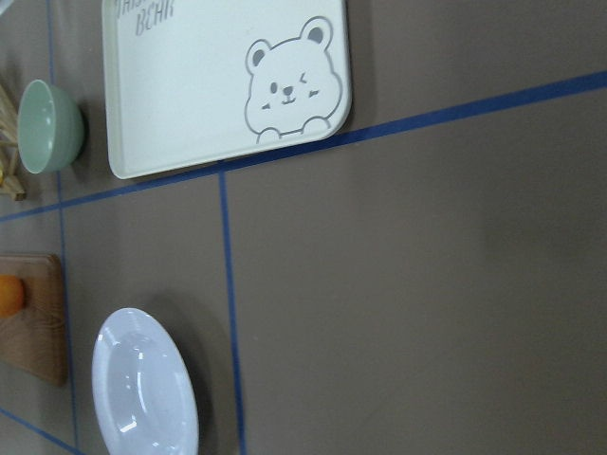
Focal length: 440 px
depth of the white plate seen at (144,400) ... 54.9 centimeters.
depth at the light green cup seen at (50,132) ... 67.9 centimeters.
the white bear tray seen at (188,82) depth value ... 49.4 centimeters.
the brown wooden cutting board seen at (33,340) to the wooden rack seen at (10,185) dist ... 28.7 centimeters.
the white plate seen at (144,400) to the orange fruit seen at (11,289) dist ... 39.5 centimeters.
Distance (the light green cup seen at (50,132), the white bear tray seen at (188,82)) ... 32.2 centimeters.
